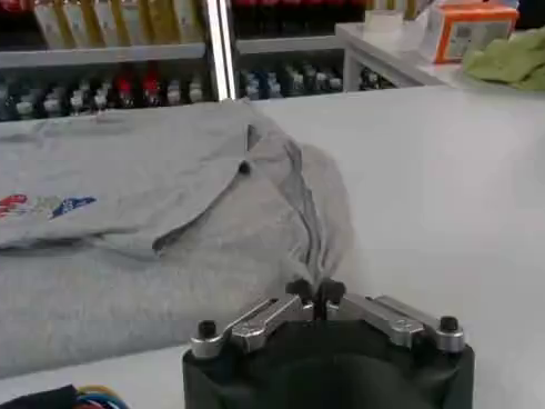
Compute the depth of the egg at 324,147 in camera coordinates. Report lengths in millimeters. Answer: This photo doesn't show any egg.
